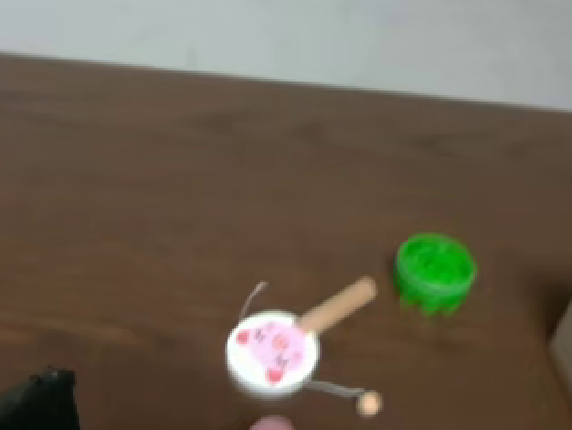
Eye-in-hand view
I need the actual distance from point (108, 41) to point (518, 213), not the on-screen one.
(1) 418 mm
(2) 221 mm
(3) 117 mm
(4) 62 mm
(1) 418 mm
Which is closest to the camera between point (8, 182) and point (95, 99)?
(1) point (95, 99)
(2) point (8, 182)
(2) point (8, 182)
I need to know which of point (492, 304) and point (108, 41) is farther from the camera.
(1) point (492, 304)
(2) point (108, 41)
(2) point (108, 41)
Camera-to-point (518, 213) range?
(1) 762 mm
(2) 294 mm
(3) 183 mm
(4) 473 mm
(4) 473 mm
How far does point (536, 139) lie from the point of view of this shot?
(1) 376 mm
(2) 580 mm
(2) 580 mm
